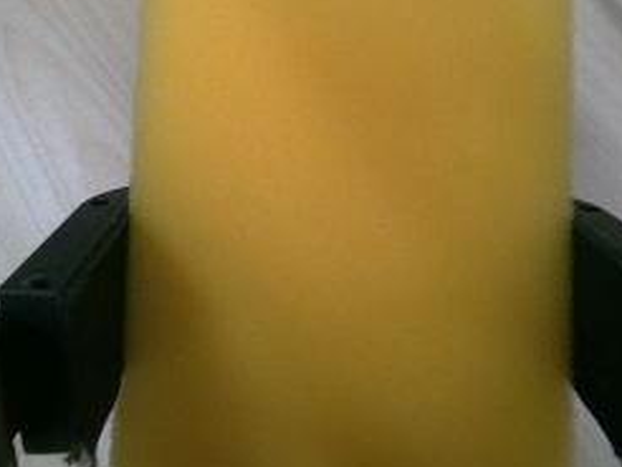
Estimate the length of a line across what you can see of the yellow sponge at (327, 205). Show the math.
True span ≈ 6.7 cm
Edge pixels: (132, 205), (570, 205)
Span in the image = 570 − 132 = 438 px
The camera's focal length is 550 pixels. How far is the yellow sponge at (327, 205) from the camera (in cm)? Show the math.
Depth = focal length × true span ÷ span in the image = 550 × 6.7 ÷ 438 = 8.4 cm
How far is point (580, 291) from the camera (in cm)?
8.1
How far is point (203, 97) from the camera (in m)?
0.083
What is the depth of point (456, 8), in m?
0.082
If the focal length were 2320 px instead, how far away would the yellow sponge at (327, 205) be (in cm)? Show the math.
Depth = focal length × true span ÷ span in the image = 2320 × 6.7 ÷ 438 = 35.5 cm
